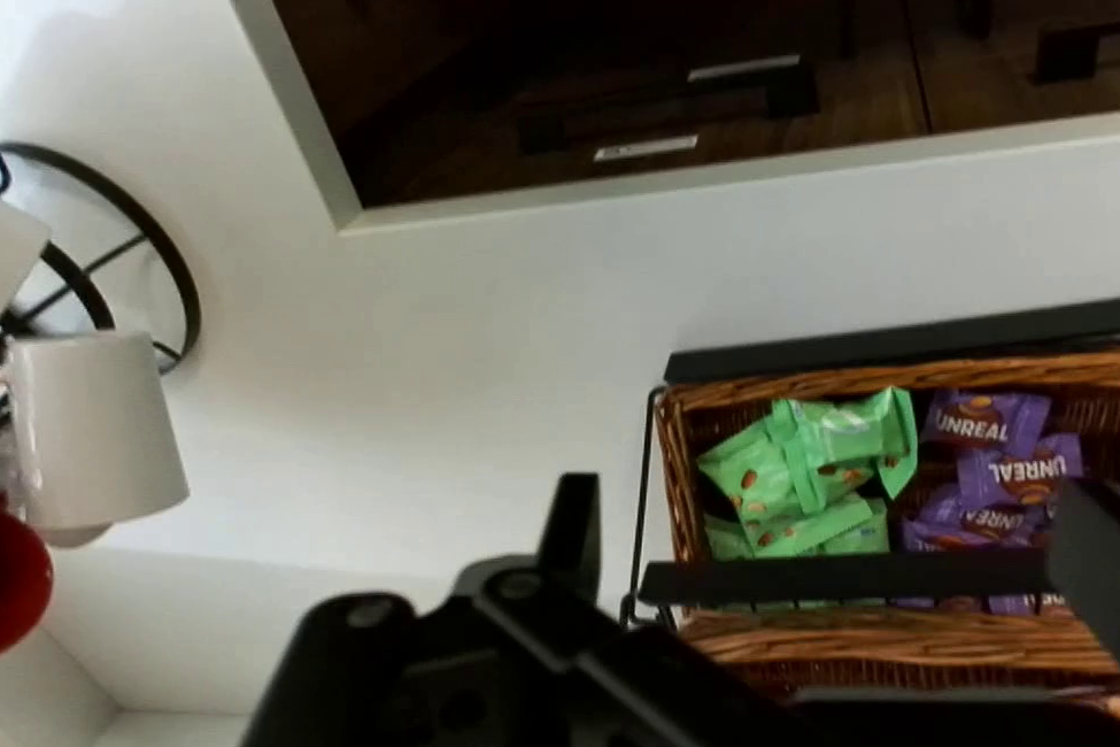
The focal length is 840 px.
### How far away does the snack packet at (982, 421) sit from the point where this was shot? Tell me briefly.
The depth is 52.4 centimeters.

### What is the longest measurement of the snack packet at (982, 421)? Tell me briefly.
I'd guess 6.9 centimeters.

